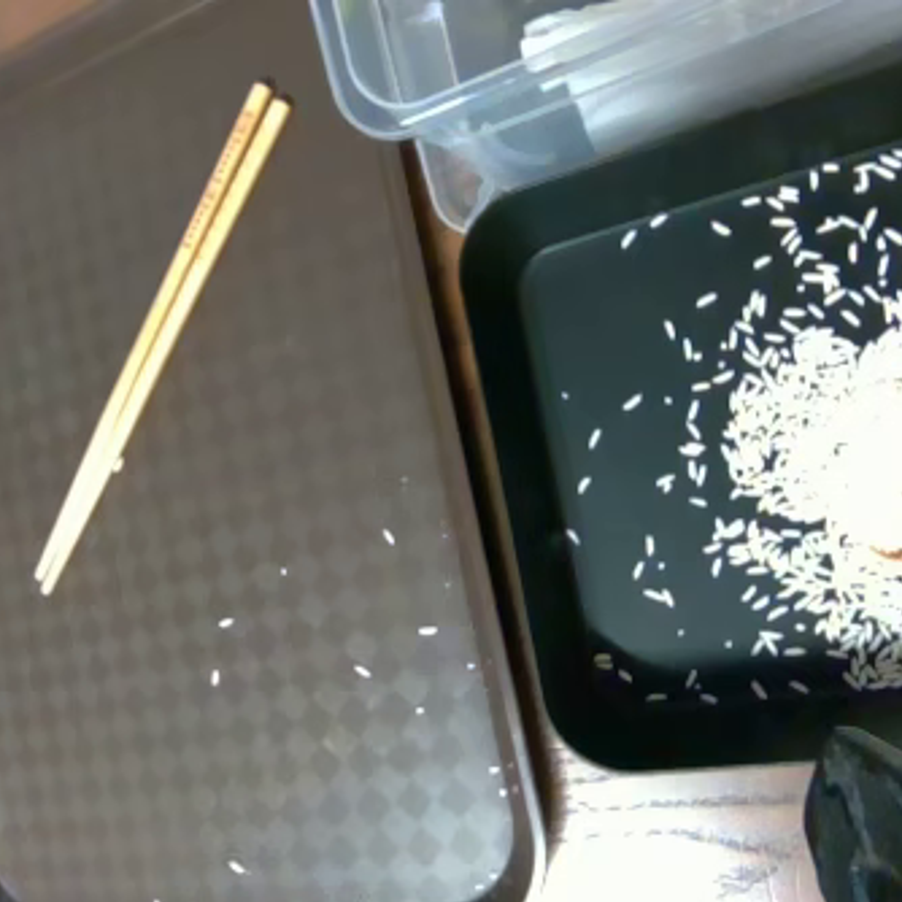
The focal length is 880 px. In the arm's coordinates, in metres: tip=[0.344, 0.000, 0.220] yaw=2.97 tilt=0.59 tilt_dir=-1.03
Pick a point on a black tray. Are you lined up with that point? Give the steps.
Black tray: pixel (592, 487)
Where the gripper would land: (634, 588)
Gap right in the image: about -0.014 m
Gap up in the image: about 0.035 m
Image right, in the arm's axes = (cos(yaw), sin(yaw)) = (cos(2.97), sin(2.97)) = (-0.985, 0.171)
Image up, in the arm's axes = (-sin(yaw), cos(yaw)) = (-0.171, -0.985)
Move = gap right * image right + gap up * image up = -0.014 * (-0.985, 0.171) + 0.035 * (-0.171, -0.985) = (0.008, -0.037) m
Goal = tip + move = (0.344, 0.000) + (0.008, -0.037) = (0.352, -0.037) m
Distance to move = sqrt(0.008^2 + (-0.037)^2) = 0.038 m
Lined up (within 0.02 m)? 0.038 >= 0.02, so no
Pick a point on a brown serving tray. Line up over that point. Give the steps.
Brown serving tray: pixel (317, 541)
Where the gripper would land: (634, 588)
Gap right in the image: about -0.123 m
Gap up in the image: about 0.012 m
Image right, in the arm's axes = (cos(yaw), sin(yaw)) = (cos(2.97), sin(2.97)) = (-0.985, 0.171)
Image up, in the arm's axes = (-sin(yaw), cos(yaw)) = (-0.171, -0.985)
Move = gap right * image right + gap up * image up = -0.123 * (-0.985, 0.171) + 0.012 * (-0.171, -0.985) = (0.119, -0.033) m
Goal = tip + move = (0.344, 0.000) + (0.119, -0.033) = (0.463, -0.033) m
Distance to move = sqrt(0.119^2 + (-0.033)^2) = 0.123 m
Lined up before moving (within 0.02 m)? 0.123 >= 0.02, so no
